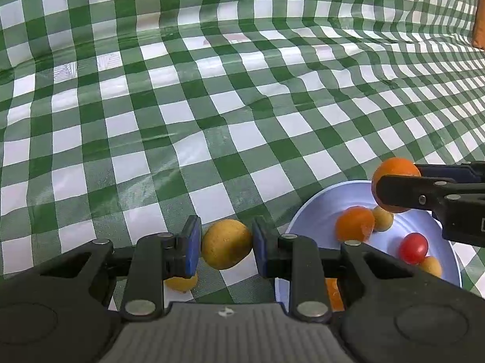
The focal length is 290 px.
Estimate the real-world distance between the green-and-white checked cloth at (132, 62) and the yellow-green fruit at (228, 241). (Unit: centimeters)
29.3
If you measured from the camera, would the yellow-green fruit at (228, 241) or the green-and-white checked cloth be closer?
yellow-green fruit
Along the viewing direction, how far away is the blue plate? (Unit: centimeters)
24.3
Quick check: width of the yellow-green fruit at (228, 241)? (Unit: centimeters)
2.6
